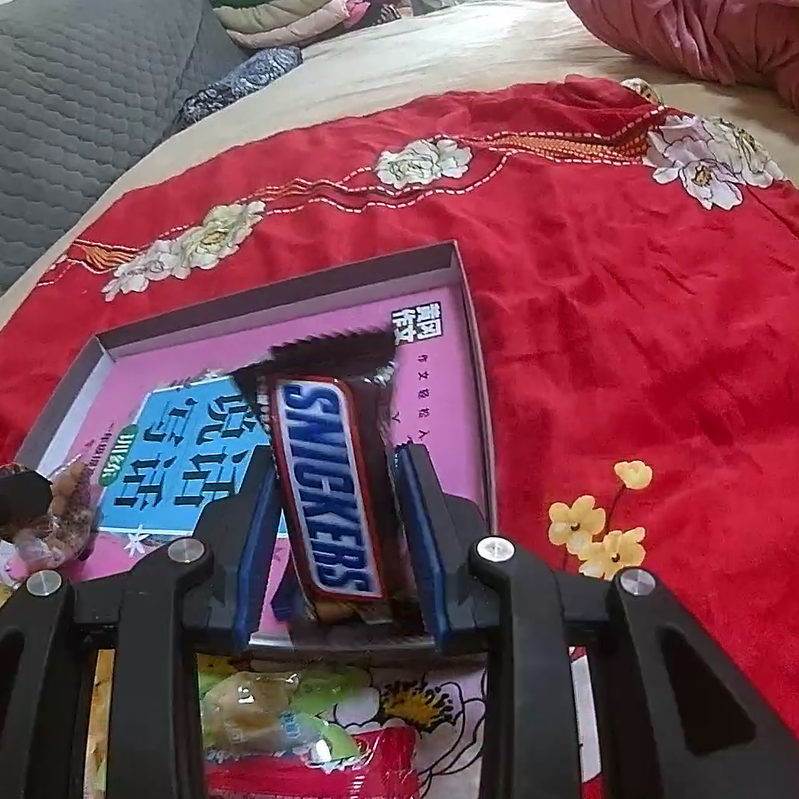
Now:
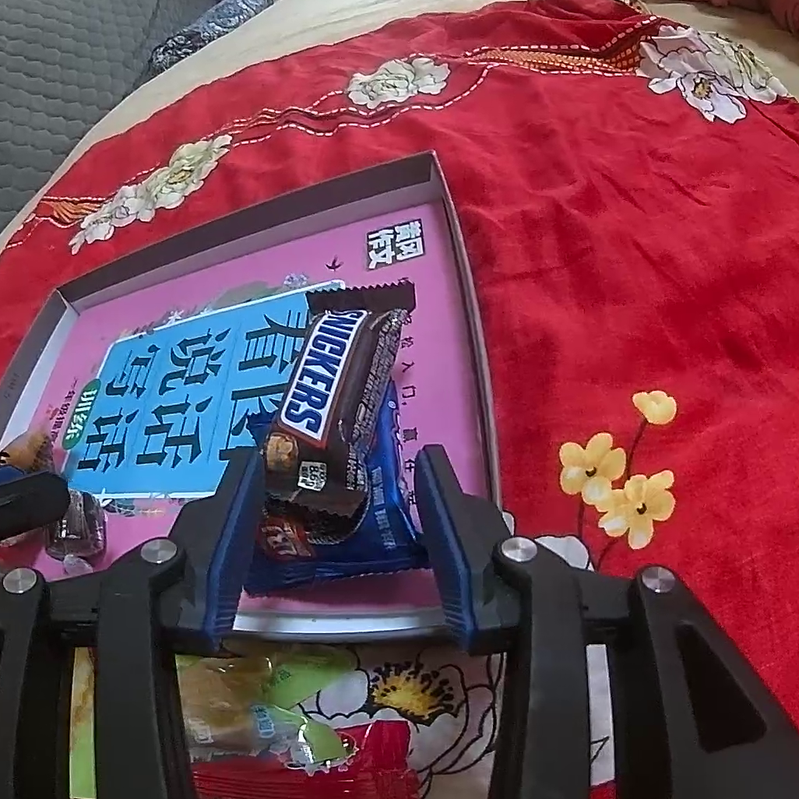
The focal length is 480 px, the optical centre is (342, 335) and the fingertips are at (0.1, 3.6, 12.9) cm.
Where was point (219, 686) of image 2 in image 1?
[255, 694]
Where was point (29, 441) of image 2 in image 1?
[66, 476]
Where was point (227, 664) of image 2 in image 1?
[259, 677]
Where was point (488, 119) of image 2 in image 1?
[504, 208]
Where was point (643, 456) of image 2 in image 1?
[620, 515]
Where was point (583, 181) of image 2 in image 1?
[586, 273]
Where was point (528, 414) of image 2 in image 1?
[524, 478]
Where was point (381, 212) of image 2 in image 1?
[404, 293]
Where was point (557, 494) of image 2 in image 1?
[545, 544]
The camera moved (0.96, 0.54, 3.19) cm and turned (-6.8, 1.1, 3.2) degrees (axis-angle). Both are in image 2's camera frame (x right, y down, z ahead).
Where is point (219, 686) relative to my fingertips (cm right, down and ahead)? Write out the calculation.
Same point in image 1: (255, 694)
Lens distortion: too large to triangulate
Estimated depth ≈ 10.8 cm
Right of the camera ≈ -3.6 cm
Down from the camera ≈ 10.2 cm
From the fingertips = (right, down, depth) - fingertips = (-3.6, 10.2, 10.8) - (0.1, 3.6, 12.9) = (-3.7, 6.6, -2.1) cm
Between the fingers? no
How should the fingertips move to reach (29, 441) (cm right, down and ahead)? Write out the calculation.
Same point in image 1: (66, 476)
Lens distortion: too large to triangulate
Estimated depth ≈ 20.2 cm
Right of the camera ≈ -15.9 cm
Down from the camera ≈ 5.4 cm
From the fingertips = (right, down, depth) - fingertips = (-15.9, 5.4, 20.2) - (0.1, 3.6, 12.9) = (-16.0, 1.8, 7.3) cm
Between the fingers? no
